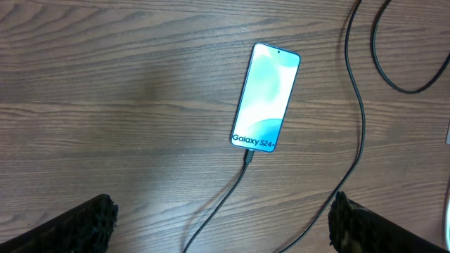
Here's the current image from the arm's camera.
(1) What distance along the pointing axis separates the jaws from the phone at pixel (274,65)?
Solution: Close to 275 millimeters.
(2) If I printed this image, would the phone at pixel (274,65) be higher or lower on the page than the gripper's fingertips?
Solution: The phone at pixel (274,65) is higher in the image.
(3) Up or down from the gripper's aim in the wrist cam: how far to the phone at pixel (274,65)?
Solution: Target offset 4 millimeters up.
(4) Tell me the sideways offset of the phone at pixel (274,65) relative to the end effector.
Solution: Roughly 73 millimeters right for the phone at pixel (274,65).
